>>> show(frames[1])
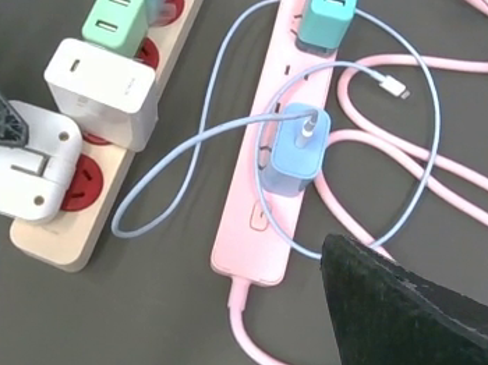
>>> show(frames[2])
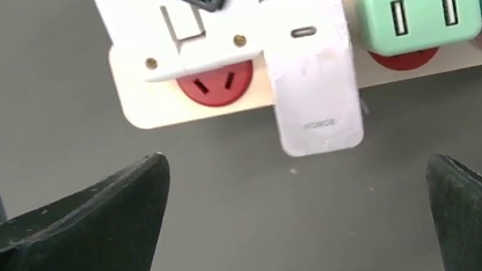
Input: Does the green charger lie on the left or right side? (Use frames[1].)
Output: left
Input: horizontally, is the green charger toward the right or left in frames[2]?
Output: right
